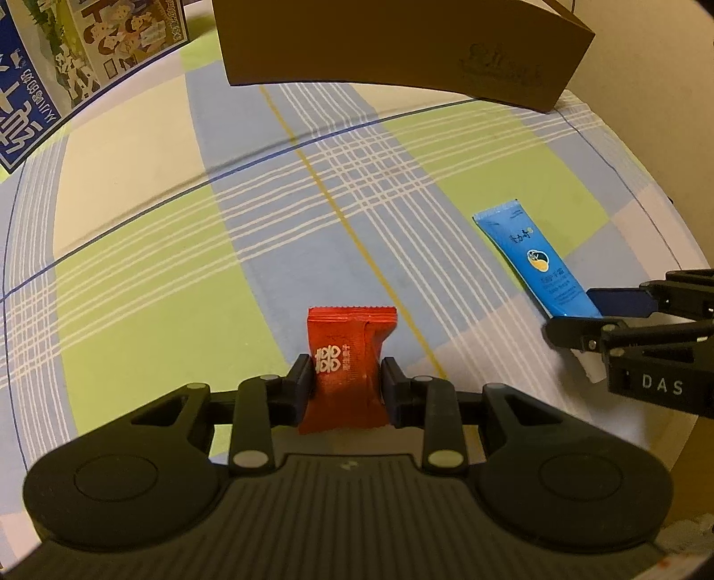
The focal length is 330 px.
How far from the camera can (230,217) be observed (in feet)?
0.68

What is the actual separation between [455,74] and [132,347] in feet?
1.12

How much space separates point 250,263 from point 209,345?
55 mm

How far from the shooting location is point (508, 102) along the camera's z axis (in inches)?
11.17

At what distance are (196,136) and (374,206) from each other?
0.526ft

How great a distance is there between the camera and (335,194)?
220 mm

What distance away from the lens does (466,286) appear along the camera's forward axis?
0.20 meters

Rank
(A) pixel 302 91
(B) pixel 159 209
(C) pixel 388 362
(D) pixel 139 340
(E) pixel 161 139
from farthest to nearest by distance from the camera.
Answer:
(A) pixel 302 91, (E) pixel 161 139, (B) pixel 159 209, (D) pixel 139 340, (C) pixel 388 362

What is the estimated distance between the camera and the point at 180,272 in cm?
19.0

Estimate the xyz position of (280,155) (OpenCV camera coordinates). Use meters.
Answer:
(-0.051, -0.095, 0.231)

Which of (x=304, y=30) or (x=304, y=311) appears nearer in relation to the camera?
(x=304, y=311)

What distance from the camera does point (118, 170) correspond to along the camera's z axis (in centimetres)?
21.9

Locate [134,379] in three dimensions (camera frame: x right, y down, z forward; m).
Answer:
(-0.126, 0.056, 0.161)

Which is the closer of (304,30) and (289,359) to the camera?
(289,359)

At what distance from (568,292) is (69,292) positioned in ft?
1.13

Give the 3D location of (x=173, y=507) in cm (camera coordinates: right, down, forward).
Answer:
(-3.0, 3.9, 4.2)

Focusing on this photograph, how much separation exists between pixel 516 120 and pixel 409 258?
21.2 centimetres

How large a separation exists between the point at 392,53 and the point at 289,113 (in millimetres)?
108

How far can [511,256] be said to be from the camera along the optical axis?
203 millimetres

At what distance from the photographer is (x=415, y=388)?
10.4 centimetres

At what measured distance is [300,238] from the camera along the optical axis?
205mm

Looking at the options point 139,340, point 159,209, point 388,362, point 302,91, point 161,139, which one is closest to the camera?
point 388,362
